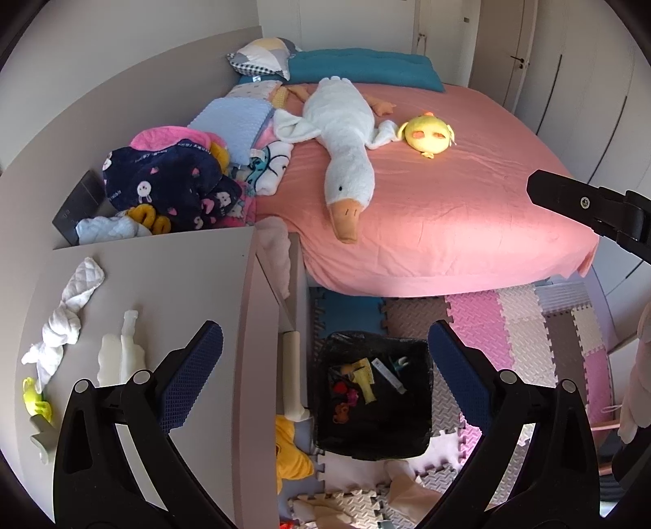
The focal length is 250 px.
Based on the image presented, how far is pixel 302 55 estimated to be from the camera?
131.5 cm

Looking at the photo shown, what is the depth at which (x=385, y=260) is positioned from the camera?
0.772 m

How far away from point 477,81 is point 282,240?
3238 millimetres

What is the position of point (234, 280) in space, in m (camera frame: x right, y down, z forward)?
(-0.090, 0.021, 0.234)

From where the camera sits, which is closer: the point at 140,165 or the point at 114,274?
the point at 114,274

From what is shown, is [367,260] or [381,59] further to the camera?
[381,59]

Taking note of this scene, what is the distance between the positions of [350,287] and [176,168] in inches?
26.20

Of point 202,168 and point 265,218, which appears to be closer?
point 202,168

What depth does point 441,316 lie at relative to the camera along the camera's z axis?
0.955 meters

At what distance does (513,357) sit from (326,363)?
2.700ft

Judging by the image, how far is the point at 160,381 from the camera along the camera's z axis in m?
0.062

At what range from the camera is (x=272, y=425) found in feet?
0.892

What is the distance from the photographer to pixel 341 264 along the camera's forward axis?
2.543ft

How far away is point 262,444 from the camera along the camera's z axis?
21.6 centimetres

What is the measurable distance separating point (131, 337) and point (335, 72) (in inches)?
67.79

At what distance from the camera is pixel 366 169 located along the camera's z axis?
0.638m

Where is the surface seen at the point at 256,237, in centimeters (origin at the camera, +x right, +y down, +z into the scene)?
(-7.9, -2.4, 27.7)

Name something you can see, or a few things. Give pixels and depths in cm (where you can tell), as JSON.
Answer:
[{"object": "bin", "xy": [374, 431], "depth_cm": 69.4}, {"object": "rag", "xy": [61, 321]}]
